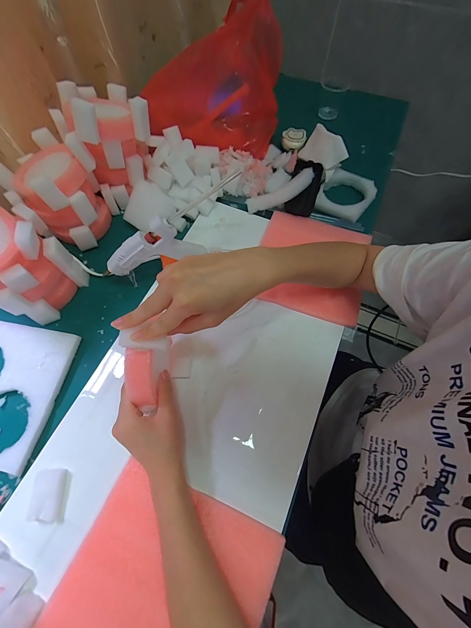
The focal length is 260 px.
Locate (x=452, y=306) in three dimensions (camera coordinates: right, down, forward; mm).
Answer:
(211, -7, 252)

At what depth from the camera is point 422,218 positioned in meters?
1.186

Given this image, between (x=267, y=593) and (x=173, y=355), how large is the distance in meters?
0.269

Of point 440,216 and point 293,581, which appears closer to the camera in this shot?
point 293,581

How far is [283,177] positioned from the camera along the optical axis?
0.501 m

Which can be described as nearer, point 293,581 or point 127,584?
point 127,584

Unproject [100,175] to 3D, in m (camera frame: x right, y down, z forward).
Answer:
(-0.229, -0.235, 0.440)

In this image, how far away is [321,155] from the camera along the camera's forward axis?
482mm

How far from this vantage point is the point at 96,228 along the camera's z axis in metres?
0.453

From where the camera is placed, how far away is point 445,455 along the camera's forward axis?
23.8 cm

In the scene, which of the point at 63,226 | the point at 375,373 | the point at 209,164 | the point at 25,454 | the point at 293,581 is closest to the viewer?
the point at 25,454

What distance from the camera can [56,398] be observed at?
0.353 meters

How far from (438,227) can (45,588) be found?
166.1cm

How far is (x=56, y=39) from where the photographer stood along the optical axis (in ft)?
1.579

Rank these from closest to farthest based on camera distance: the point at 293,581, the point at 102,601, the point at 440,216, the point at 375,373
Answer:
the point at 102,601
the point at 375,373
the point at 293,581
the point at 440,216

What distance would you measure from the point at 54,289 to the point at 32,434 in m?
0.196

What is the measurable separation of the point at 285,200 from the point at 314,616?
3.835 ft

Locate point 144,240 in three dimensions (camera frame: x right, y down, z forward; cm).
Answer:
(-12.3, -10.0, 35.2)

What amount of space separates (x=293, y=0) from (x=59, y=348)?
113.0cm

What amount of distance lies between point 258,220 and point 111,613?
1.757 feet

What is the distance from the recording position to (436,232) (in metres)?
1.267

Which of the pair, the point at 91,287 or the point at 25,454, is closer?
the point at 25,454

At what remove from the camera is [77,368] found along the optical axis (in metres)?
0.372
